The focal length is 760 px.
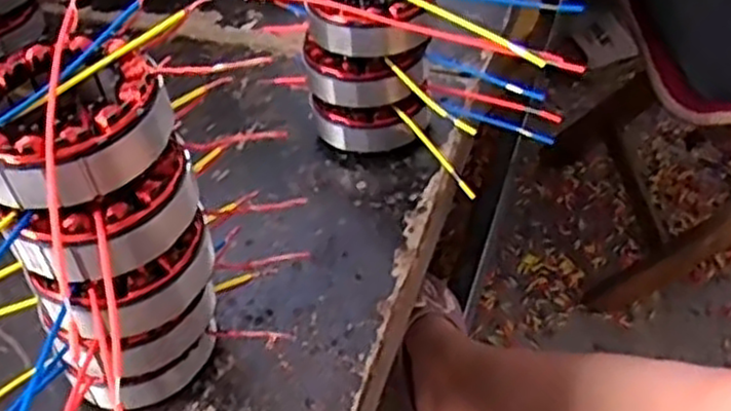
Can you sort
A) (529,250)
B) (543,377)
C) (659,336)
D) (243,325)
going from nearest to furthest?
(243,325) < (543,377) < (659,336) < (529,250)

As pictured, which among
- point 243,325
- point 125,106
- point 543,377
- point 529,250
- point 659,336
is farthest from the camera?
point 529,250

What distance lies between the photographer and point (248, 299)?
1.544 ft

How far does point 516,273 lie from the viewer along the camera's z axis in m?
1.16

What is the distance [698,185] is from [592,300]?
0.30 meters

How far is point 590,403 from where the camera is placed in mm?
584

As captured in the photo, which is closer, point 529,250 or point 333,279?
point 333,279

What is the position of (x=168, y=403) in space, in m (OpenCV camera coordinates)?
(-0.110, 0.110, 0.421)

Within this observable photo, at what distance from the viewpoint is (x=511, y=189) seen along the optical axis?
1.24 metres

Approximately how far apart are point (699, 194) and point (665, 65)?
1.270 ft

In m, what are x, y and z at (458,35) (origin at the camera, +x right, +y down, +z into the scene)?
(0.056, -0.102, 0.464)

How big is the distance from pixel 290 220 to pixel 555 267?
0.73 m

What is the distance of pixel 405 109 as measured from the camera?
531 mm

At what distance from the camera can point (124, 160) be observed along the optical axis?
1.065ft

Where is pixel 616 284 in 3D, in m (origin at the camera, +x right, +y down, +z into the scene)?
(0.350, 0.110, 1.087)

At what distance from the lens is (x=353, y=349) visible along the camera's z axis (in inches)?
17.35

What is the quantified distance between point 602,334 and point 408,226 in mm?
665

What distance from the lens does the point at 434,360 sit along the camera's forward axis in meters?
0.79

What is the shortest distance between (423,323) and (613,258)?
448 millimetres

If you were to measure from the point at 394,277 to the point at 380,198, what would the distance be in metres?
0.07

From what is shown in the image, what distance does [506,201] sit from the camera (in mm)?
1230

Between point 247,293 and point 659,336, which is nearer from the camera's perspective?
point 247,293
